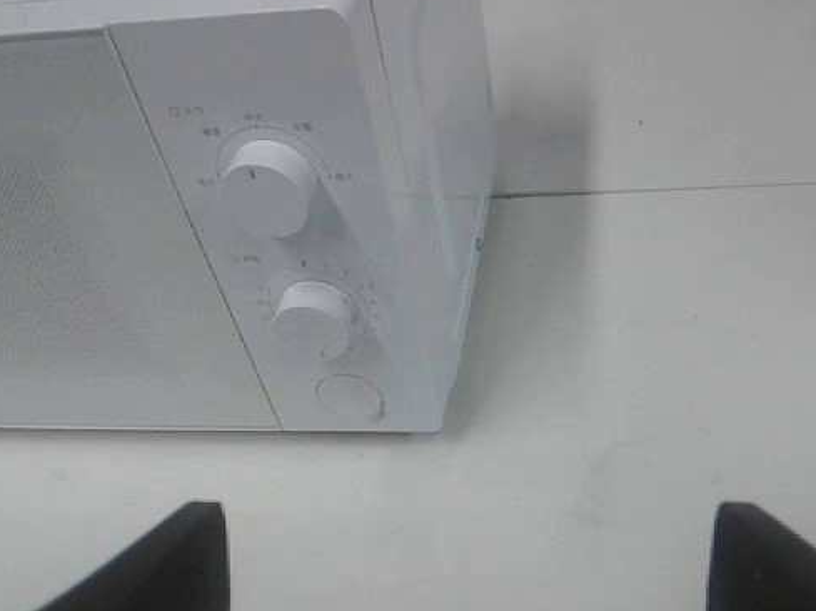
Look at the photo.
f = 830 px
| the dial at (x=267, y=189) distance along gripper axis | 236 mm |
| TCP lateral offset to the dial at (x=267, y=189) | left 77 mm |
